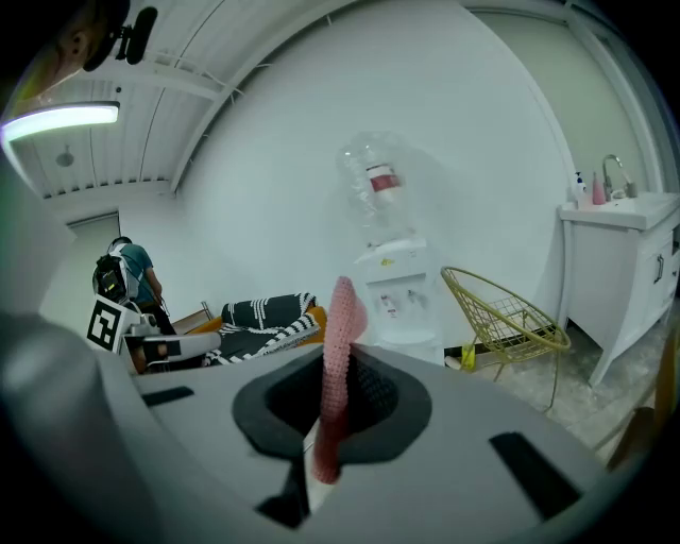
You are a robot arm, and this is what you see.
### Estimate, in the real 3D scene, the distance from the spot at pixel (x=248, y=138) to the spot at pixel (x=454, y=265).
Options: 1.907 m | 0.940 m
1.907 m

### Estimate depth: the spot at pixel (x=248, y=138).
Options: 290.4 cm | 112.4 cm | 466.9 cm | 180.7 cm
112.4 cm

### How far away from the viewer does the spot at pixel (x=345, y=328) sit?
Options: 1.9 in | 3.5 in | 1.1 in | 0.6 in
3.5 in

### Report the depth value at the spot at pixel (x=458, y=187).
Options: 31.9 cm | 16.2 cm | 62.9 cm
62.9 cm

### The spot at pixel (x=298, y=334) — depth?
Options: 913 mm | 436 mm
913 mm

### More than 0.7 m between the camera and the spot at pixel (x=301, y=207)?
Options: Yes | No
Yes

